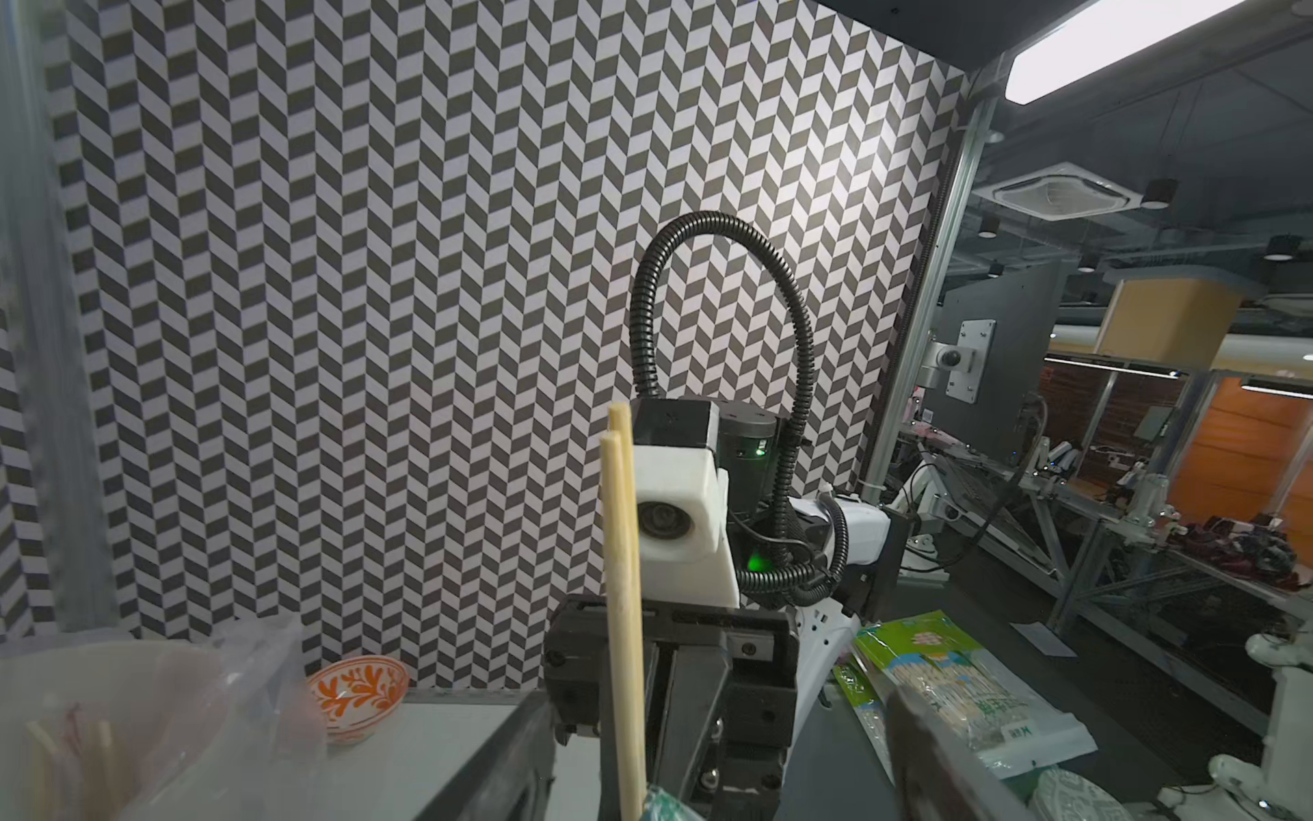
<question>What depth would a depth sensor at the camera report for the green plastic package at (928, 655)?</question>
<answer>Approximately 28.8 inches.</answer>
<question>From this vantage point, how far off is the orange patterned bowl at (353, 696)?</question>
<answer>Approximately 22.9 inches.</answer>
